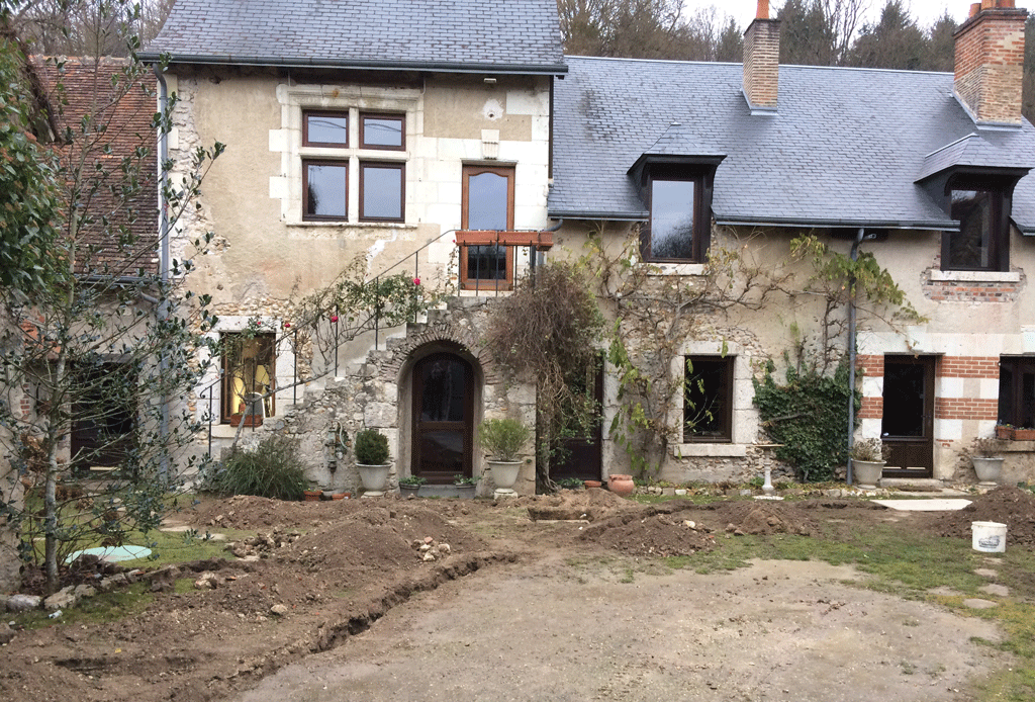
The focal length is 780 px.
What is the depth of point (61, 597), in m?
5.23
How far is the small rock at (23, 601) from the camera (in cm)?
512.1
